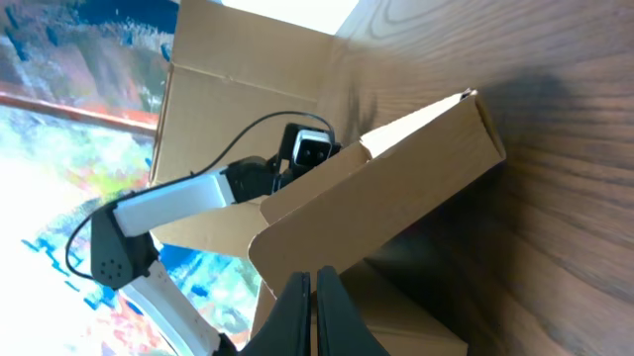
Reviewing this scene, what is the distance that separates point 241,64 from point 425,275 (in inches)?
37.55

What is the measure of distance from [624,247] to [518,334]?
2.23 inches

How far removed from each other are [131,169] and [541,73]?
3.797 feet

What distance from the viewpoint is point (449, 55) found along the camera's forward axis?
9.64 inches

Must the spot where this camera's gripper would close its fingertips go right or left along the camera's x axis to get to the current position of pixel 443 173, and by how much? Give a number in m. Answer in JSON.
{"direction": "right", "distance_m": 0.061}

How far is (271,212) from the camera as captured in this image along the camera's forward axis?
334 millimetres

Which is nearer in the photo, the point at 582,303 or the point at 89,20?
the point at 582,303

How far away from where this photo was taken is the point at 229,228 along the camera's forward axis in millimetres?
1127

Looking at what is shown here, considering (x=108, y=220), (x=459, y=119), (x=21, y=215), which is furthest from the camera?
(x=21, y=215)

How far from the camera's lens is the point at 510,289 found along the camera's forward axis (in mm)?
145

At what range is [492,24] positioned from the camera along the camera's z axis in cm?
19.9

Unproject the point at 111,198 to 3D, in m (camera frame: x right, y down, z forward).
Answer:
(-0.680, 0.074, 1.071)

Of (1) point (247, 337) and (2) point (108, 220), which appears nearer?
(2) point (108, 220)

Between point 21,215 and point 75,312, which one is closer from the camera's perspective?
point 21,215

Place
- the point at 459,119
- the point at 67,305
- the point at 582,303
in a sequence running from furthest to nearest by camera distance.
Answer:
the point at 67,305 > the point at 459,119 > the point at 582,303

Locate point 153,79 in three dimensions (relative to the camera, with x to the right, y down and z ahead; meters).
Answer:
(-0.509, -0.307, 1.010)

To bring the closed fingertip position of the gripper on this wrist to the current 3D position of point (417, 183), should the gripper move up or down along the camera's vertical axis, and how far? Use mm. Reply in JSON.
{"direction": "up", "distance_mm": 32}

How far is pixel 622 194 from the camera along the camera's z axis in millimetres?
108

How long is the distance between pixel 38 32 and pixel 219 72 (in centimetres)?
53.6

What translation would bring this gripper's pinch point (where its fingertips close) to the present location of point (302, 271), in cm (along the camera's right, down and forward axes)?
(-0.5, 0.6, 4.3)

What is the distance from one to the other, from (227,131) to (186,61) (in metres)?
0.244

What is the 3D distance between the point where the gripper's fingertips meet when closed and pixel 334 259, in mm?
48

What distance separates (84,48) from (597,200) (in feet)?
4.067

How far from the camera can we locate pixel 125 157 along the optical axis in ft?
3.449

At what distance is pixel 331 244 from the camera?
141 millimetres

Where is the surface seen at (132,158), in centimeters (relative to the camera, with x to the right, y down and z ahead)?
(-60.0, -5.8, 105.4)

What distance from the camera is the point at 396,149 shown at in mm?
145
